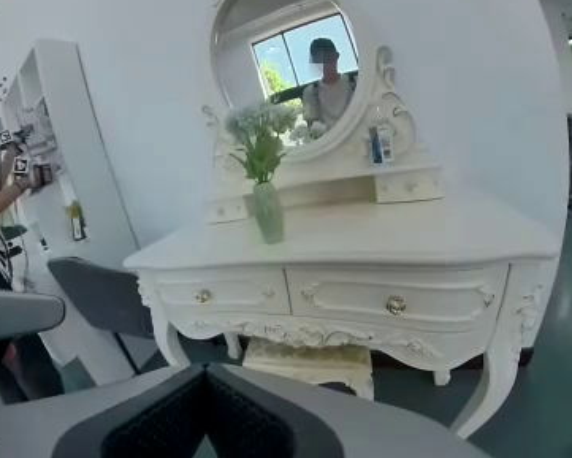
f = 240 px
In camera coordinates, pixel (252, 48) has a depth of 0.69 m.
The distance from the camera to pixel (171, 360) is 0.69 m.
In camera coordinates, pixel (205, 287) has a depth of 0.52 m.
